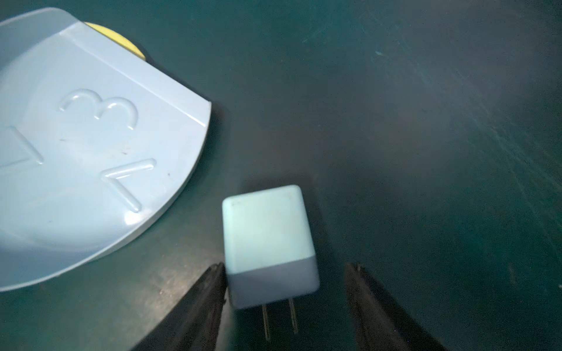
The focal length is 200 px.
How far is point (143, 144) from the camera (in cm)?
12.5
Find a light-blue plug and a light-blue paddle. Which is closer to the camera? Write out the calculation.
Light-blue plug: at (267, 240), depth: about 9.4 cm
Light-blue paddle: at (91, 151), depth: about 12.2 cm
Compare the depths: 9.4 < 12.2
Answer: light-blue plug
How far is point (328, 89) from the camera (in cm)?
15.0
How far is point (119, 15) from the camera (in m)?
0.164
